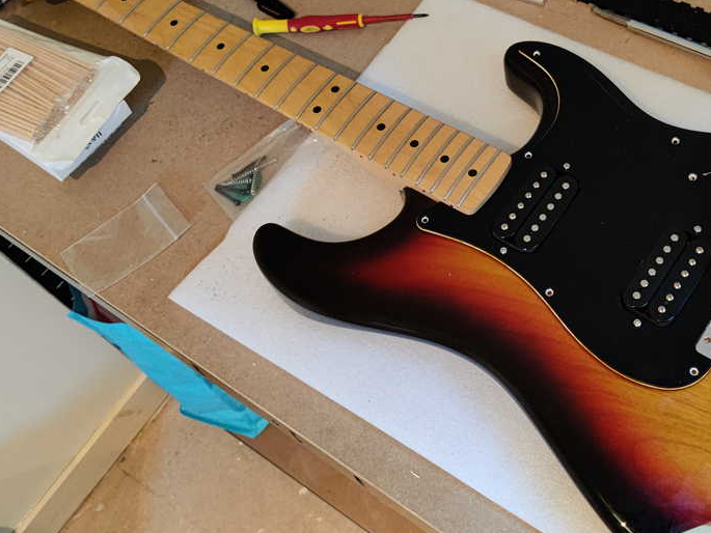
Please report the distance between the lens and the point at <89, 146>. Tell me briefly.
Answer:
The point at <89, 146> has a depth from the camera of 83.1 centimeters.
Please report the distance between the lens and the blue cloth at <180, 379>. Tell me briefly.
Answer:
The blue cloth at <180, 379> has a depth from the camera of 91.7 centimeters.
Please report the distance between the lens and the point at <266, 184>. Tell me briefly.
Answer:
The point at <266, 184> has a depth from the camera of 82.7 centimeters.
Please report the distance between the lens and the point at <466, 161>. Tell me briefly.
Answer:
The point at <466, 161> has a depth from the camera of 76.2 centimeters.
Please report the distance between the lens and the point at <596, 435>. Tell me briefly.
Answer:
The point at <596, 435> has a depth from the camera of 68.2 centimeters.
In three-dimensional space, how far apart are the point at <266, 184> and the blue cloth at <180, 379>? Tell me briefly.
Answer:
As the crow flies, the point at <266, 184> to the blue cloth at <180, 379> is 22.7 centimeters.
